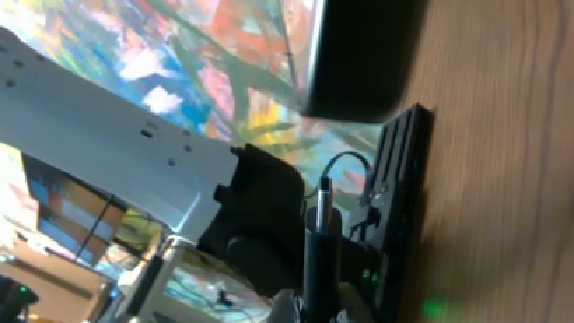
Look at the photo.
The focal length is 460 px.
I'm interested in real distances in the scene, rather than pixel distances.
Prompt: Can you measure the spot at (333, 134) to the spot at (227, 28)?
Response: 37.1 cm

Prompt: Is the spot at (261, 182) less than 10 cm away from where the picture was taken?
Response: no

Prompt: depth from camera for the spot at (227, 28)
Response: 97.7 cm

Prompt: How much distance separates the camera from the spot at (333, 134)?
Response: 114.9 cm

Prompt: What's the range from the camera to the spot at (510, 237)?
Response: 30.0 cm

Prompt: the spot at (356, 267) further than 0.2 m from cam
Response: yes

